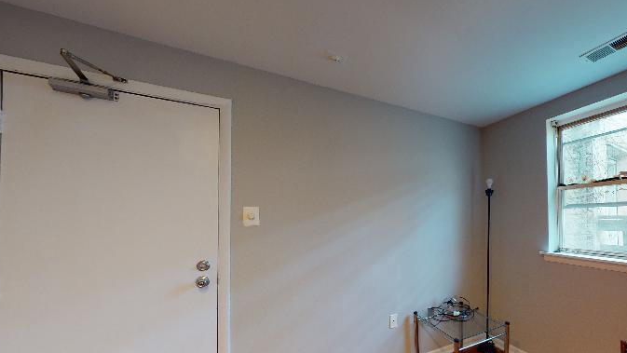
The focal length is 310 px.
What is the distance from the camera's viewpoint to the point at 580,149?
6.06 ft

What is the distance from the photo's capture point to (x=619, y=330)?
133 centimetres

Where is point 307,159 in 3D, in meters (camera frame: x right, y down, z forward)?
(0.07, -0.09, 2.22)

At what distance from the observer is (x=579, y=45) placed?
1382mm

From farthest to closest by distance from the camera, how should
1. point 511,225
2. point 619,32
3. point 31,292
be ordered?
point 511,225, point 31,292, point 619,32

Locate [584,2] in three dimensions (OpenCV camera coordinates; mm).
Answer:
(1237, -787, 1138)

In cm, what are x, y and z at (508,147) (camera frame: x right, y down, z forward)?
(182, -27, 237)

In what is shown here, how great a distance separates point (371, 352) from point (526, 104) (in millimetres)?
2352

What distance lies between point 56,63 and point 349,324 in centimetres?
215

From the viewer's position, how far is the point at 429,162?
2.50m

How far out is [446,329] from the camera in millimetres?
2152

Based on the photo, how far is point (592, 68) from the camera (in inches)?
60.6

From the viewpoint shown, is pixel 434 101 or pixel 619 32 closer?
pixel 619 32

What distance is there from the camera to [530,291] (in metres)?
1.99

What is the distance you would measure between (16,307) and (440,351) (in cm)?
259

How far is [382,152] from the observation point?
2.37 meters

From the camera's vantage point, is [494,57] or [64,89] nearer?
[494,57]

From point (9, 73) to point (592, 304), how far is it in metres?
3.47

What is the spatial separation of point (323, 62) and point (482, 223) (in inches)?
77.1

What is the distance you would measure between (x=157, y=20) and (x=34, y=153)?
834 millimetres

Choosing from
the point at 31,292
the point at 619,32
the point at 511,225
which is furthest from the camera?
the point at 511,225

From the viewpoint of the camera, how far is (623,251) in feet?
4.79

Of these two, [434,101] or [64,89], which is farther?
[434,101]
